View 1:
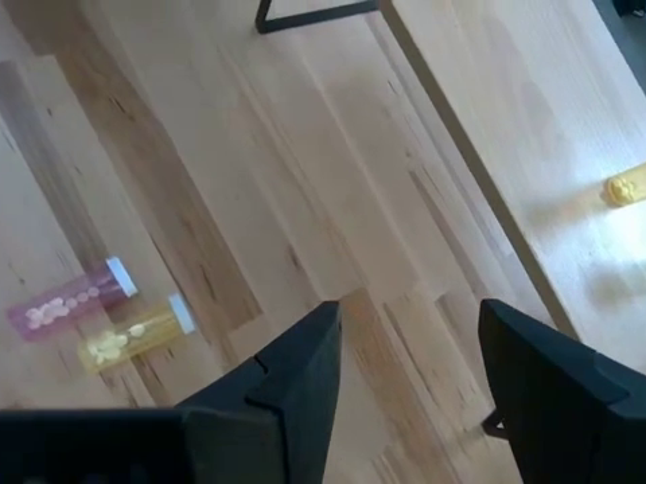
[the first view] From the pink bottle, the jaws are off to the right as seen in the photo.
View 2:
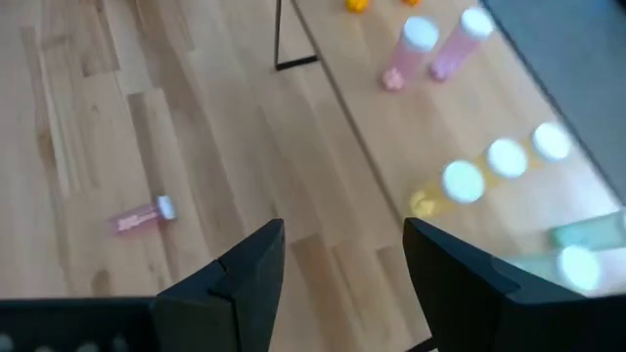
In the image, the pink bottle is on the right.
